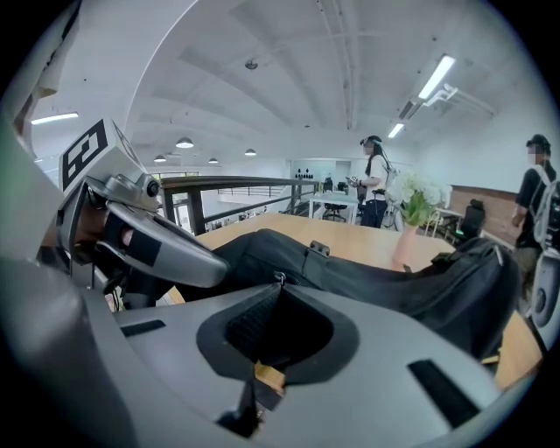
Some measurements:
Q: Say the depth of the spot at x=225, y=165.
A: 567.0 cm.
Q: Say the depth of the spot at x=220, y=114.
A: 348.0 cm.
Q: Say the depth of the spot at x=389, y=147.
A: 379.5 cm.
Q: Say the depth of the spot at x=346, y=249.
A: 44.2 cm.
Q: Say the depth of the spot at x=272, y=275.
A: 11.8 cm.
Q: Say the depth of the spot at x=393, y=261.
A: 34.9 cm.
